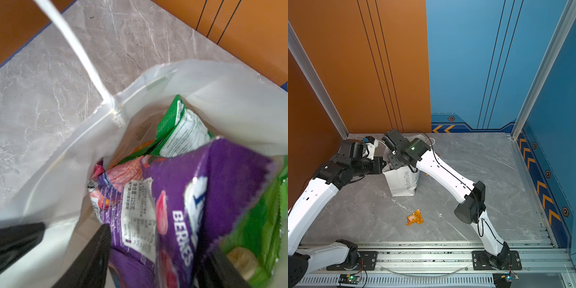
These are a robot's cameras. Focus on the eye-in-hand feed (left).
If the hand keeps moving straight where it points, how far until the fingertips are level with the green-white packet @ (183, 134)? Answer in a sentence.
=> Along the gripper's pointing direction, the green-white packet @ (183, 134) lies ahead of the fingertips by 8.0 cm.
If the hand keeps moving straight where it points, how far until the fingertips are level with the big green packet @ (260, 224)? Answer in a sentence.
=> Along the gripper's pointing direction, the big green packet @ (260, 224) lies ahead of the fingertips by 4.2 cm.
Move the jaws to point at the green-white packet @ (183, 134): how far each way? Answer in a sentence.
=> For a straight-on approach to the green-white packet @ (183, 134), shift the end effector 3.3 cm right and 2.1 cm up.
